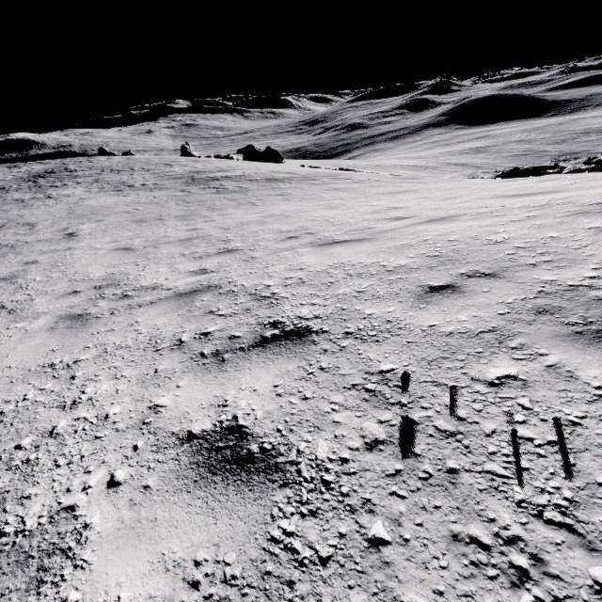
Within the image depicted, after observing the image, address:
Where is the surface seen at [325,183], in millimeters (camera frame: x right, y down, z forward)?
(1324, -6219, 15984)

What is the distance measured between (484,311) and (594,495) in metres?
1.26

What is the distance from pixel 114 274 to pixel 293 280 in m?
4.30

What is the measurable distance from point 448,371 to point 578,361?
61 cm

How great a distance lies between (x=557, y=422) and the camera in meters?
1.19

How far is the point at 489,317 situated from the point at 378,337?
29.1 inches

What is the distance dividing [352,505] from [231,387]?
1112 millimetres

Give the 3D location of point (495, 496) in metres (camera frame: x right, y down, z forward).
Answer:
(0.70, 0.70, 1.08)

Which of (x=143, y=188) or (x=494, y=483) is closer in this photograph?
(x=494, y=483)

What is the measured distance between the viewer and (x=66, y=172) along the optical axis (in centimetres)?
3384

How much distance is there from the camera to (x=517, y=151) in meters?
61.6

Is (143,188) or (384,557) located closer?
(384,557)

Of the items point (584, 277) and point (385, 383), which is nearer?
point (385, 383)

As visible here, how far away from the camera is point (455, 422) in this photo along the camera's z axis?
54.3 inches

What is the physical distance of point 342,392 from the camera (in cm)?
173

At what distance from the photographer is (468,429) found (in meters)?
1.33

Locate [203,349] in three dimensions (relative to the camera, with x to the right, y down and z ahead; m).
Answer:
(-0.85, 0.42, 2.62)

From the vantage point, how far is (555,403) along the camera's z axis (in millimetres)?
1347

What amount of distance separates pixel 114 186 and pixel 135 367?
24152mm

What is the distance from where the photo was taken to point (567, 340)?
1.66 metres

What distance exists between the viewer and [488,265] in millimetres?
2709

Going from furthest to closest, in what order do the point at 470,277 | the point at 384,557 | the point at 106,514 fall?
the point at 470,277 > the point at 106,514 > the point at 384,557

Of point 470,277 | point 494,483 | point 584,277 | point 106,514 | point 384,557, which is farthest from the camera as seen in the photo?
point 470,277
